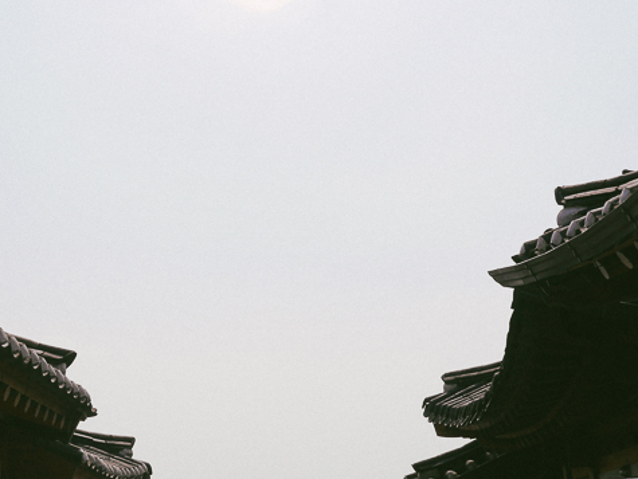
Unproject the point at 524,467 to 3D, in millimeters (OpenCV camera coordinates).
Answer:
(3553, 3975, 15971)

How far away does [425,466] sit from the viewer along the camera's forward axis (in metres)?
19.2

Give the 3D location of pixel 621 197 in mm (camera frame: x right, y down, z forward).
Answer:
(2039, -279, 6323)

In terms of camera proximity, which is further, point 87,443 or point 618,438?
point 87,443

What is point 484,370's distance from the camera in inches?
675

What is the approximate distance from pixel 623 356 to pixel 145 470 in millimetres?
10612

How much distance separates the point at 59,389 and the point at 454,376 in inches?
347

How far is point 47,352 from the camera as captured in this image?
14.6 m

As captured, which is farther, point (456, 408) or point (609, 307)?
point (456, 408)

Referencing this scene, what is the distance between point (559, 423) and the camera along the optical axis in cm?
1175

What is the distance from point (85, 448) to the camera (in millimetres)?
15313

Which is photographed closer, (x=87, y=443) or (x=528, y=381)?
(x=528, y=381)

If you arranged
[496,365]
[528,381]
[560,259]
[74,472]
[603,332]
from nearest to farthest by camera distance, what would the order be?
[560,259]
[603,332]
[528,381]
[74,472]
[496,365]

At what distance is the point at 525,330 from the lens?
913 centimetres

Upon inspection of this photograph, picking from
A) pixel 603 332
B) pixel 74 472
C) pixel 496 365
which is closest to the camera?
pixel 603 332

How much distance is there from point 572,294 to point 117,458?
11.9m

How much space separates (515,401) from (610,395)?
1188 mm

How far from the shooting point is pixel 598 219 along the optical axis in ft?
20.9

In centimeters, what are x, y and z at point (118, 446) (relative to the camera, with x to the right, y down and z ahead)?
(-418, 432, 1850)

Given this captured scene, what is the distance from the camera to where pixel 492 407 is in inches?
459

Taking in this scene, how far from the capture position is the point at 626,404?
33.4 feet

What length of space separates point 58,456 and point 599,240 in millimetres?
8821

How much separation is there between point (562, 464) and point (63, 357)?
318 inches
